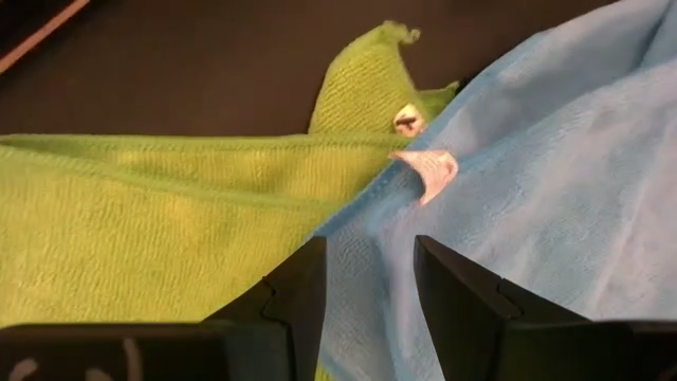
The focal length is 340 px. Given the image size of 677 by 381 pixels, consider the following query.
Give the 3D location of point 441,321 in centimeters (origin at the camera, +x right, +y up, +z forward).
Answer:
(2.5, -3.1, 8.4)

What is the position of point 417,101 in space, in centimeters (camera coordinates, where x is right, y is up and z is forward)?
(3.4, 4.1, 15.1)

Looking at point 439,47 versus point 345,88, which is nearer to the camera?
point 345,88

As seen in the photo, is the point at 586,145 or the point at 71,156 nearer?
the point at 71,156

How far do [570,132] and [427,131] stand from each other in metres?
0.067

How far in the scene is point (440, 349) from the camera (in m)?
0.086

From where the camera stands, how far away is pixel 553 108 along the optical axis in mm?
171

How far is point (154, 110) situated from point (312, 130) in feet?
0.216

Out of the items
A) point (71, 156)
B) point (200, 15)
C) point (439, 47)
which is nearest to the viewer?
point (71, 156)

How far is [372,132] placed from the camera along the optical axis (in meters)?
0.136

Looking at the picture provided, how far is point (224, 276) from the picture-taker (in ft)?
0.422

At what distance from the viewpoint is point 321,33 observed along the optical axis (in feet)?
0.512

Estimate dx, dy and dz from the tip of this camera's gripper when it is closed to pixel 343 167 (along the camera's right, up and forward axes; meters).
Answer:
(-0.009, 0.029, 0.020)

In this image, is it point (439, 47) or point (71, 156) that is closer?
point (71, 156)

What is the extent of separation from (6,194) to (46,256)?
0.025m

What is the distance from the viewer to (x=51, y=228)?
0.122 metres

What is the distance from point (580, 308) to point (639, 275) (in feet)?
0.189

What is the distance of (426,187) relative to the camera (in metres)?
0.126

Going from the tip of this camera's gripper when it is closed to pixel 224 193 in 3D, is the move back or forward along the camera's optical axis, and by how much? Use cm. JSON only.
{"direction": "forward", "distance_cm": 2.4}

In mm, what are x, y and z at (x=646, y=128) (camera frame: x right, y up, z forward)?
(153, 33, 170)

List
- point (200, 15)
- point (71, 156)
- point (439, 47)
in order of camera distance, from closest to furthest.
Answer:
point (71, 156)
point (200, 15)
point (439, 47)

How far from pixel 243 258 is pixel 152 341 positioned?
9.5 centimetres

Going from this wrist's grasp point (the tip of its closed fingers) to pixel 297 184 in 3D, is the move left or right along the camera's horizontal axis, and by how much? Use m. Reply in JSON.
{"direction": "left", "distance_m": 0.027}

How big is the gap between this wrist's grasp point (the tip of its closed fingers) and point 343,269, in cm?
1.9

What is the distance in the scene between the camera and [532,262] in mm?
155

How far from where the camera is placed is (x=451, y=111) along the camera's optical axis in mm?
144

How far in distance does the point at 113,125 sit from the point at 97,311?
0.238 feet
